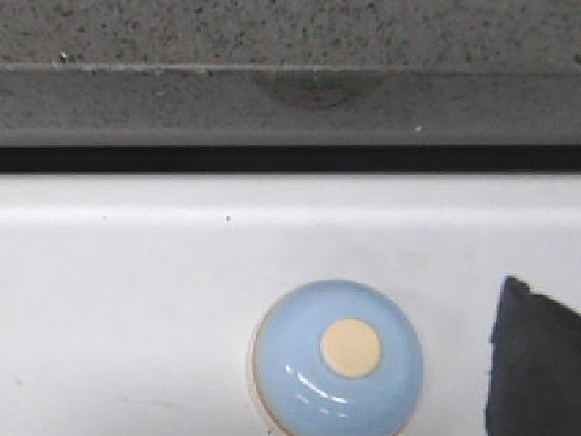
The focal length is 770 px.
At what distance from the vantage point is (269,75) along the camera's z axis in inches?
9.34

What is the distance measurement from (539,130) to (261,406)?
14.1 centimetres

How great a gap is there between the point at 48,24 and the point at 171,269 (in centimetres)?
11.3

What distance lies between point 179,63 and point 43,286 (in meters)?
0.118

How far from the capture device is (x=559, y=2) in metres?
0.255

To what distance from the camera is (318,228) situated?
1.059 ft

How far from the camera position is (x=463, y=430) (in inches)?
11.78

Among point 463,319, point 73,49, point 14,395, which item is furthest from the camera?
point 463,319

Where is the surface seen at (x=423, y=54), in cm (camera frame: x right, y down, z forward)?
(4.1, -5.1, 24.3)

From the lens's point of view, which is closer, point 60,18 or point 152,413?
point 60,18

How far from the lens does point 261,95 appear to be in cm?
24.8

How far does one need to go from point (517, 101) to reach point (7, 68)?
16.3 centimetres

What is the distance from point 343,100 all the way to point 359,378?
93 mm

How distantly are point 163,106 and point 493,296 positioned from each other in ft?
0.508

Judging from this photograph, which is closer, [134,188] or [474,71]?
[474,71]

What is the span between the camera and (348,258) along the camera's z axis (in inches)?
12.57

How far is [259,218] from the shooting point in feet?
1.054

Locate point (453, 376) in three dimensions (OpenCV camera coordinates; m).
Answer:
(0.061, 0.060, 0.306)

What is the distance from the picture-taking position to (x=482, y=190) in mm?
337

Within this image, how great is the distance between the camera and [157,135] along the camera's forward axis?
284 mm

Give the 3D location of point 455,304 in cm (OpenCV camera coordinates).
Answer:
(6.5, 3.4, 31.7)

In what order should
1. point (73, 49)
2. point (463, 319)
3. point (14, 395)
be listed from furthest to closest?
point (463, 319) > point (14, 395) > point (73, 49)

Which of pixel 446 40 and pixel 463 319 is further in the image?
pixel 463 319
